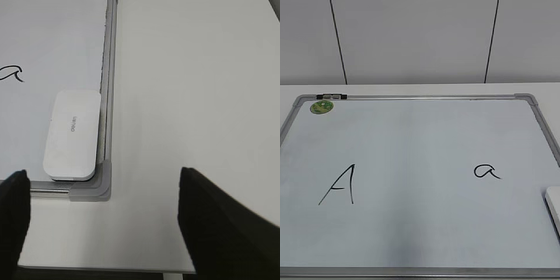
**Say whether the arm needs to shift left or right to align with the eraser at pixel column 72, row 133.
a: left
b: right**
a

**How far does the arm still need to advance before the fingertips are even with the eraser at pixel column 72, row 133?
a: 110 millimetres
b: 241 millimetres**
b

